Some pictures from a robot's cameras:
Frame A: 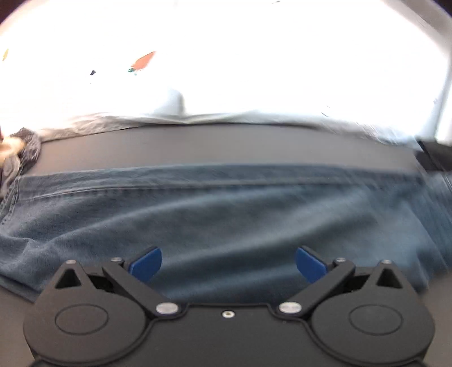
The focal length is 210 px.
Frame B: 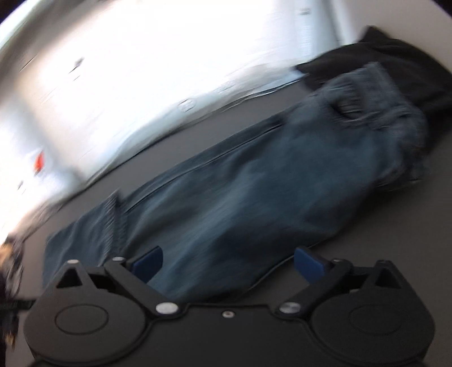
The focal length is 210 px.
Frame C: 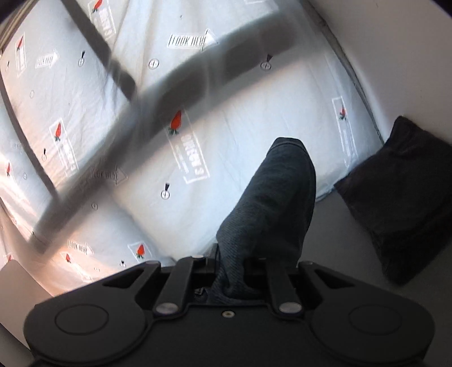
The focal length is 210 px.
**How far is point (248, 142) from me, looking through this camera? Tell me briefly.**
Estimated at 0.58 meters.

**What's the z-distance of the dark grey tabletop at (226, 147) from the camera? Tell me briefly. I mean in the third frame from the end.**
Maybe 0.38 meters.

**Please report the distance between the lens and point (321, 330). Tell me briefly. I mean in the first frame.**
Maybe 0.04 meters.

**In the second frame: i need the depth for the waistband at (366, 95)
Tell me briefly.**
Around 0.19 meters.

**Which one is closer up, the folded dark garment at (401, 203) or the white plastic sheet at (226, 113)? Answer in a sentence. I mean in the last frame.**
It's the folded dark garment.

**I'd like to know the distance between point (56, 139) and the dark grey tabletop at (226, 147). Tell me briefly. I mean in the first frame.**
Approximately 0.49 meters.

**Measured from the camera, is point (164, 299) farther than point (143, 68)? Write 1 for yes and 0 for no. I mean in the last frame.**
0

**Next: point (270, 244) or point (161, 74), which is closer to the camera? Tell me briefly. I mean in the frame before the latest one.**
Point (270, 244), by the look of it.

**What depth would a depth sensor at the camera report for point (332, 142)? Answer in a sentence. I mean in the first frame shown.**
It's about 0.43 meters away.

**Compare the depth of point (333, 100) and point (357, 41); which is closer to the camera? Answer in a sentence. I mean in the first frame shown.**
That would be point (357, 41).

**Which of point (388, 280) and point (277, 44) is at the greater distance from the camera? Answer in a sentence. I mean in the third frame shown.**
Point (277, 44) is the more distant one.

